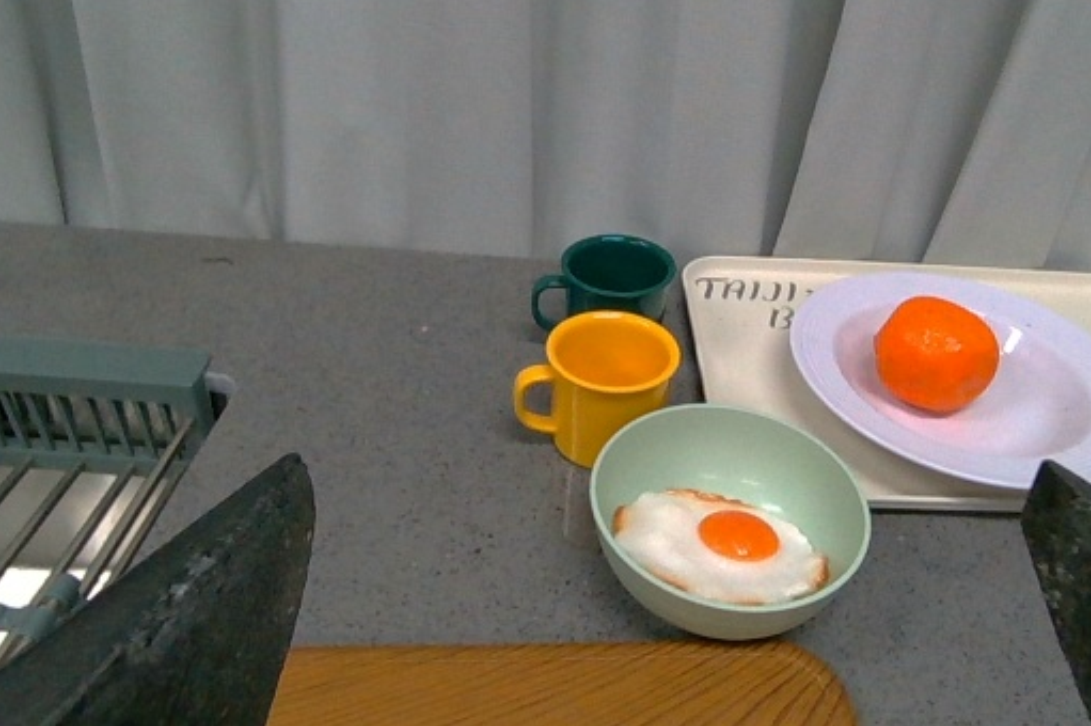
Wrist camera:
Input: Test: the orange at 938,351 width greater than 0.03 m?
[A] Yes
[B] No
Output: A
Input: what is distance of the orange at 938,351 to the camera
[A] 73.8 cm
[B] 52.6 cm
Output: B
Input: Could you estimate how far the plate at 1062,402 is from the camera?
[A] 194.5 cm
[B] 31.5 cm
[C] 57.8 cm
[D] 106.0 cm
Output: C
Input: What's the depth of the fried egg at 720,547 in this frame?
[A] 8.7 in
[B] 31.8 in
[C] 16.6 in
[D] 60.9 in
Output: C
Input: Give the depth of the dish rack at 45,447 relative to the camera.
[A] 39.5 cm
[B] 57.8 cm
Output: B
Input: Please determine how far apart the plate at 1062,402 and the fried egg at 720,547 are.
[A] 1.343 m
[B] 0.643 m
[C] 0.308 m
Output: C
